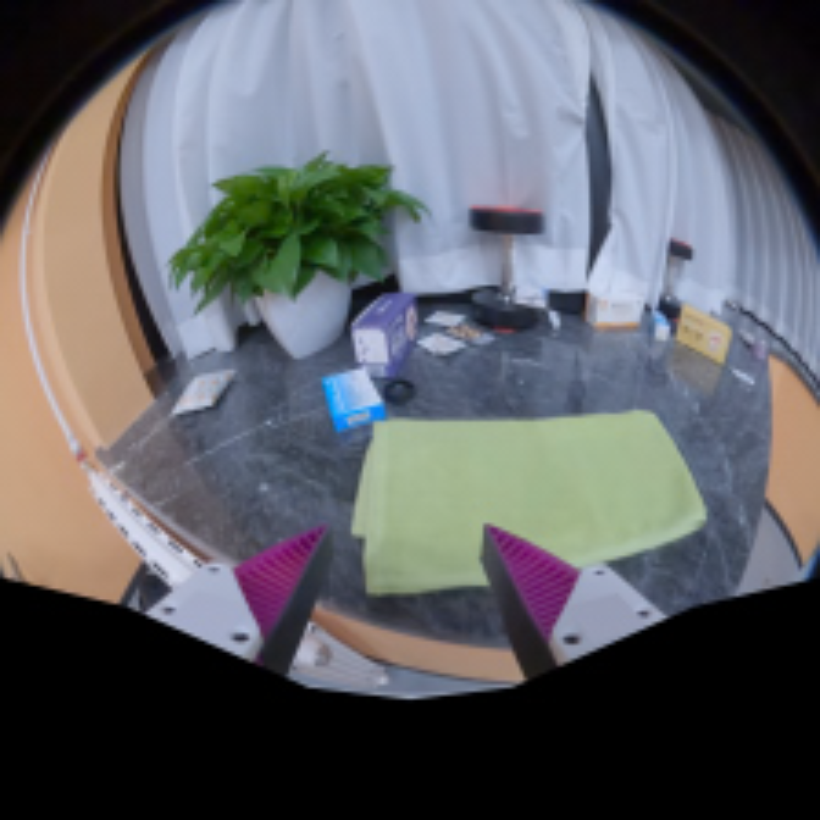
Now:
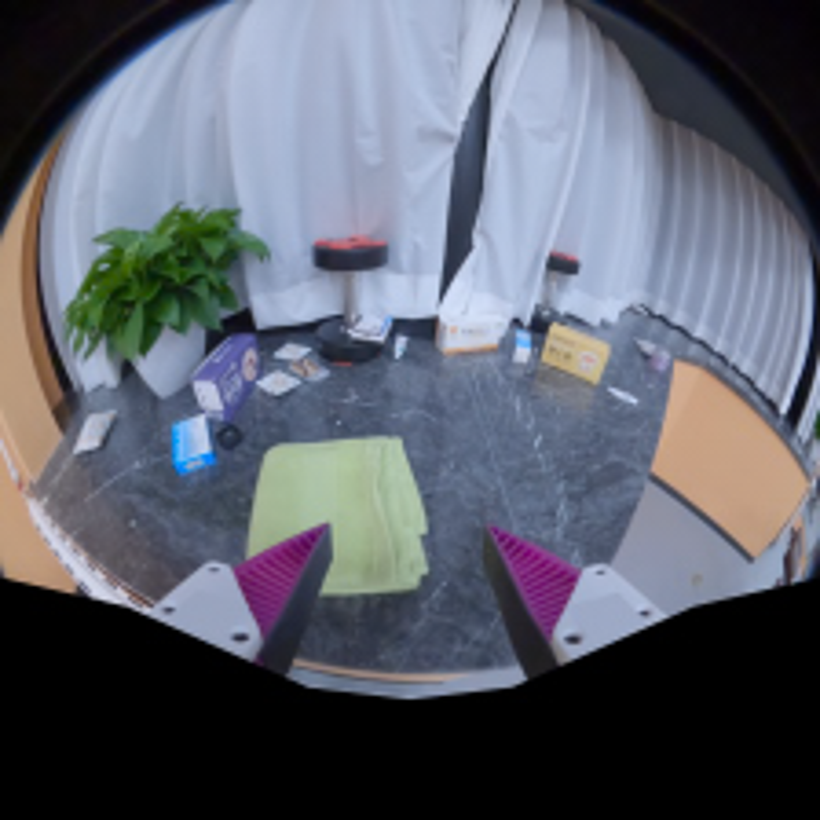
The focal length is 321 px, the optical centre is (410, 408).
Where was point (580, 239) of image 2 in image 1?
[688, 229]
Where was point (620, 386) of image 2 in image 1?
[739, 368]
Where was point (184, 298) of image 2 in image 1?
[342, 243]
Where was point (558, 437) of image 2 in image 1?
[709, 406]
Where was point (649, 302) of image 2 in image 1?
[739, 297]
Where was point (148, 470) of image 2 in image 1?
[286, 428]
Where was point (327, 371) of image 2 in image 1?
[491, 336]
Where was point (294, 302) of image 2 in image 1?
[445, 269]
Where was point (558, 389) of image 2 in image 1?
[697, 366]
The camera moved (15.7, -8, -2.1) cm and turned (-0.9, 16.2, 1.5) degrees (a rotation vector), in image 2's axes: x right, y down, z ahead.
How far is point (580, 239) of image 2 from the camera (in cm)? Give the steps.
Match in image 1: (688, 229)
Lens distortion: too large to triangulate
Depth by eye ≈ 85.8 cm
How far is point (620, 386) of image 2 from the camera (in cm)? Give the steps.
Match in image 1: (739, 368)
Lens distortion: too large to triangulate
Depth by eye ≈ 75.1 cm
